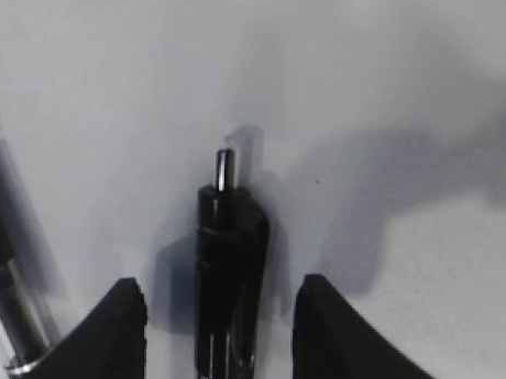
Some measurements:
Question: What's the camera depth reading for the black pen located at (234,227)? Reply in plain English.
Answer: 115 mm.

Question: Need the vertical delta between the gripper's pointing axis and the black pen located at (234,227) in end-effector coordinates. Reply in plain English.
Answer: Go 16 mm up.

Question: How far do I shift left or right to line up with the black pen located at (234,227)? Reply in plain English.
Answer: My estimate is 4 mm right.

